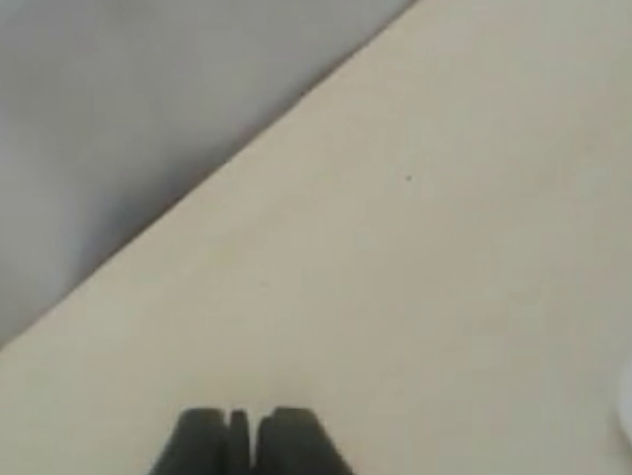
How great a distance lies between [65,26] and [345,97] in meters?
0.15

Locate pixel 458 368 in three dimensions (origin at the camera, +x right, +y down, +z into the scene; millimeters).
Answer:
(55, 50, 407)

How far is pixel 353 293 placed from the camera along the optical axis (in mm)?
446

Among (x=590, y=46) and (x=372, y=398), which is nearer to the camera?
(x=372, y=398)

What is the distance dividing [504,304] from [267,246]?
11.3cm

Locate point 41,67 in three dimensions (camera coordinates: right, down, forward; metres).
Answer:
(-0.116, -0.072, 0.442)

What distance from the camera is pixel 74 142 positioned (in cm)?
46.9

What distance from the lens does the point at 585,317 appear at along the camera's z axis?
16.01 inches

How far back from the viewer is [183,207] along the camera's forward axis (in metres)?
0.51

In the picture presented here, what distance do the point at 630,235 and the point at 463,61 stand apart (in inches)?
5.41

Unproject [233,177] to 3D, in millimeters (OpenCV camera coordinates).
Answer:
(-40, -29, 512)

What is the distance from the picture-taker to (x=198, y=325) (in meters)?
0.46

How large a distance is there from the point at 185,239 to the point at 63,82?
3.63 inches

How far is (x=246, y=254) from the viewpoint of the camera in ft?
1.56

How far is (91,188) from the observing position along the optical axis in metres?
0.49

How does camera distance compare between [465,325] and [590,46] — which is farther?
[590,46]

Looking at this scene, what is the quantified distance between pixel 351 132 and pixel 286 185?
4.2 centimetres

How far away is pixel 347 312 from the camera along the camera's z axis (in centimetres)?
44.0

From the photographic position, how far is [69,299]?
49.1cm

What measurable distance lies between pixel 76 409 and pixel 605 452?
0.706 feet

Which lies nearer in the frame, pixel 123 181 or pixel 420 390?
pixel 420 390
